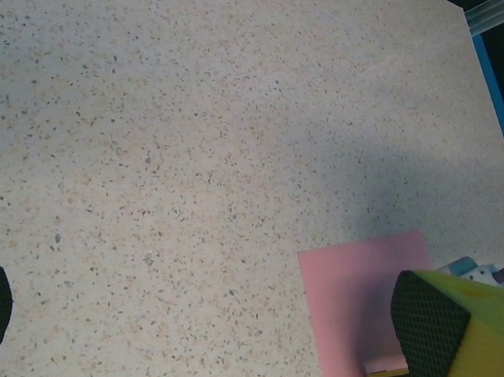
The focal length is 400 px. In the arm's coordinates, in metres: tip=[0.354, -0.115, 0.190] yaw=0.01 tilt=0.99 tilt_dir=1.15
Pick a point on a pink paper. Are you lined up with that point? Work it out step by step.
Pink paper: pixel (349, 277)
Where the gripper would land, going straight down: (36, 295)
Gap right in the picture ≈ 0.277 m
Gap up in the picture ≈ 0.021 m
Picture right, in the arm's axes = (cos(yaw), sin(yaw)) = (cos(0.01), sin(0.01)) = (1.000, 0.010)
Picture up, in the arm's axes = (-sin(yaw), cos(yaw)) = (-0.010, 1.000)
Move = gap right * picture right + gap up * picture up = 0.277 * (1.000, 0.010) + 0.021 * (-0.010, 1.000) = (0.277, 0.024) m
New position = tip + move = (0.354, -0.115) + (0.277, 0.024) = (0.631, -0.091) m
Distance to move = sqrt(0.277^2 + 0.024^2) = 0.278 m
Lined up (within 0.02 m)? 0.278 >= 0.02, so no
